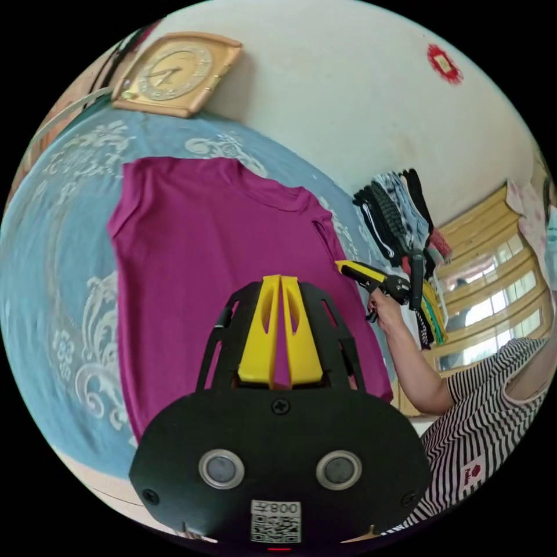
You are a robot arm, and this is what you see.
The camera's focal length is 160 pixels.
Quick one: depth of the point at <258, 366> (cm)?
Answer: around 6.5 centimetres
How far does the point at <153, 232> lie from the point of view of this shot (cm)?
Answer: around 20.3 centimetres
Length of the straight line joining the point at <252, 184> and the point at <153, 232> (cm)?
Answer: around 28.8 centimetres
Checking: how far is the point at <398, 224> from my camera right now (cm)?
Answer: around 67.6 centimetres
